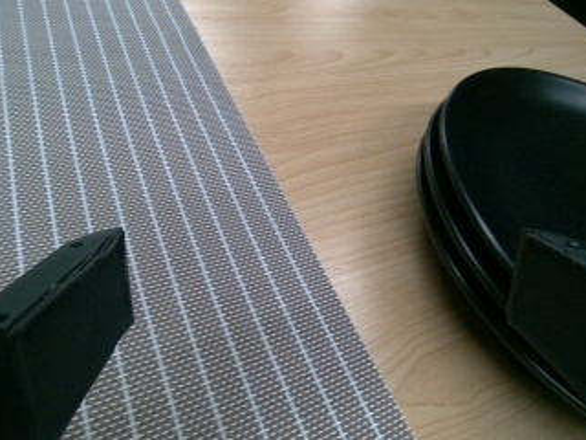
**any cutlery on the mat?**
No, none in view.

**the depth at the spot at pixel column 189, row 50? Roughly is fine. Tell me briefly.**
The spot at pixel column 189, row 50 has a depth from the camera of 0.25 m.

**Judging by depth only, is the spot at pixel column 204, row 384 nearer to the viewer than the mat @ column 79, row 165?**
Yes.

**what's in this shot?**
A wrist-camera view of a wooden surface with a striped grey-brown mat on the left, a stack of black plates on the right, and dark gripper fingers at the edges.

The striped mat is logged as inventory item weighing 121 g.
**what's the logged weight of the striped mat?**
121 g

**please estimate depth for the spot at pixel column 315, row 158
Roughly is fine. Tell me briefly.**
The spot at pixel column 315, row 158 appears at a camera distance of 0.22 m.

